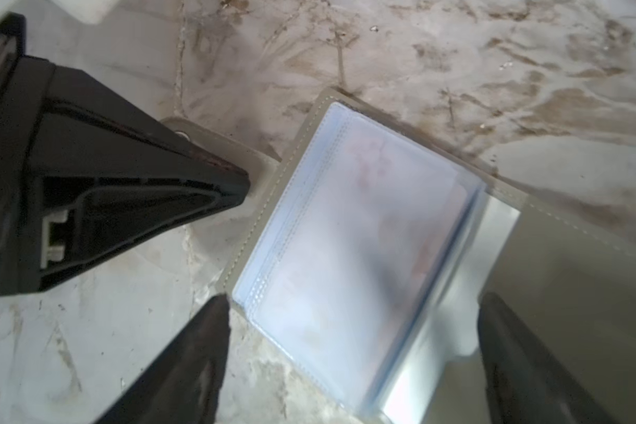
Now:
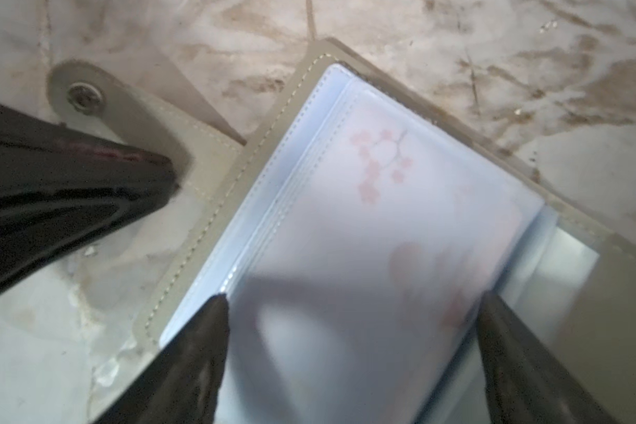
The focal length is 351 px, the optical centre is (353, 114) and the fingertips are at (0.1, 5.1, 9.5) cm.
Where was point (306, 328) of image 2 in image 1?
[326, 275]
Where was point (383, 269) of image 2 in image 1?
[375, 234]
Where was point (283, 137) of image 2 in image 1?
[304, 153]
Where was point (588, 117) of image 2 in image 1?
[535, 130]
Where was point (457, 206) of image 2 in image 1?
[421, 190]
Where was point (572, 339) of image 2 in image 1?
[501, 273]
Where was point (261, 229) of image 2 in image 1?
[294, 211]
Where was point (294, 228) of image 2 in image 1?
[315, 209]
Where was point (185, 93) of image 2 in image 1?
[258, 115]
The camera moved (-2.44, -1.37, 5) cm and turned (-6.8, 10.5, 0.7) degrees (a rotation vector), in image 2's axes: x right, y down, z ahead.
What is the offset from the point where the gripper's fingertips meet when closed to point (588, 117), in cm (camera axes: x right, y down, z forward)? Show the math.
In image 1: (535, 130)
Lens distortion: small
Corrected for the turn = (535, 130) rotated by (6.8, -10.5, -0.7) degrees = (460, 87)
Parallax in x = 460 - 588 = -128 px
Pixels from centre = 460 - 353 = 107 px
Depth = (focal length * move right - pixels from centre * move ahead) / parallax = (351 * (-2.44) - 107 * 5) / (-128) = (-856.44 - 535) / (-128) = -1391.44 / (-128) = 10.9 cm
Right of the camera = (x - centre x) * depth / focal length = (588 - 353) * 10.9 / 351 = 7.3 cm
Down from the camera = (y - centre y) * depth / focal length = (117 - 114) * 10.9 / 351 = 0.1 cm
From the fingertips = (right, down, depth) - fingertips = (7.3, 0.1, 10.9) - (0.1, 5.1, 9.5) = (7.2, -5.0, 1.4) cm
Would the fingertips close on that exact spot? no
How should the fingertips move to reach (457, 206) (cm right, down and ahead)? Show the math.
In image 1: (421, 190)
Lens distortion: small
Corrected for the turn = (421, 190) rotated by (6.8, -10.5, -0.7) degrees = (356, 146)
Parallax in x = 356 - 457 = -101 px
Pixels from centre = 356 - 353 = 3 px
Depth = (focal length * move right - pixels from centre * move ahead) / parallax = (351 * (-2.44) - 3 * 5) / (-101) = (-856.44 - 15) / (-101) = -871.44 / (-101) = 8.6 cm
Right of the camera: about 2.6 cm
Down from the camera: about 2.1 cm
From the fingertips = (right, down, depth) - fingertips = (2.6, 2.1, 8.6) - (0.1, 5.1, 9.5) = (2.5, -3.0, -0.9) cm
Would the fingertips close on that exact spot? no
